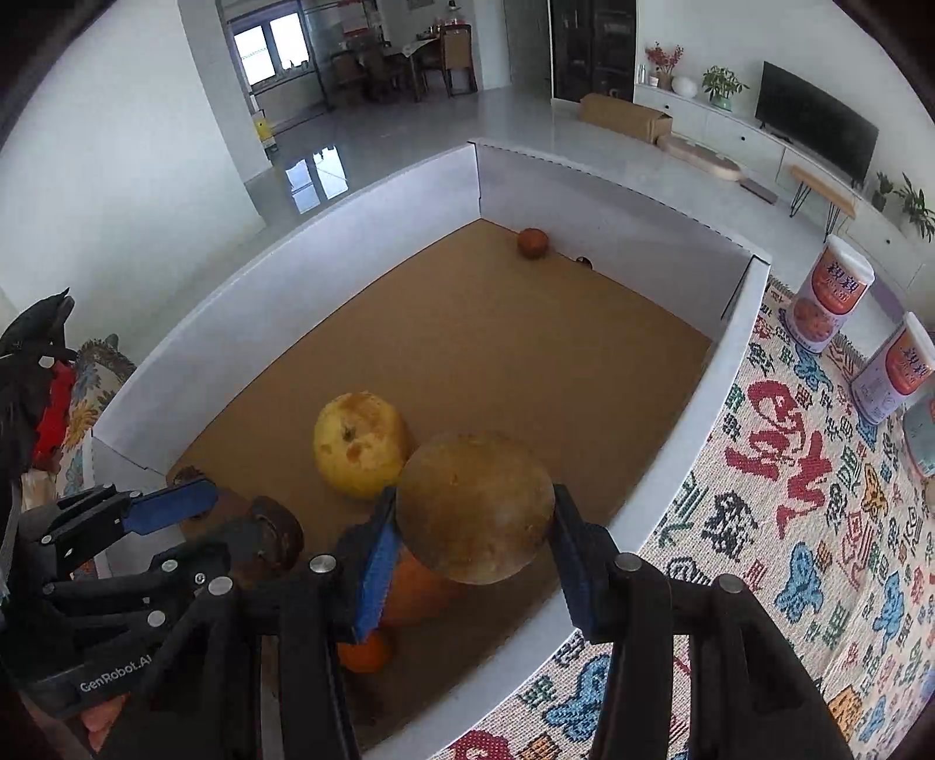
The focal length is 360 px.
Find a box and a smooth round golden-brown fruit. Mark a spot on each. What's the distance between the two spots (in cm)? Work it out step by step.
Box: pixel (641, 122), depth ≈ 165.5 cm
Smooth round golden-brown fruit: pixel (475, 500), depth ≈ 9.5 cm
Gap in the image plane ≈ 220.1 cm
Depth gap = 165.5 − 9.5 = 156.0 cm
Straight-line distance = √(gap in the image plane² + depth gap²) = √(220.1² + 156.0²) = 269.8 cm
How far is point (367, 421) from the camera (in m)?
0.200
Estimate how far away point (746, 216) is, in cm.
129.6
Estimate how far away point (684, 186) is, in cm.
144.3
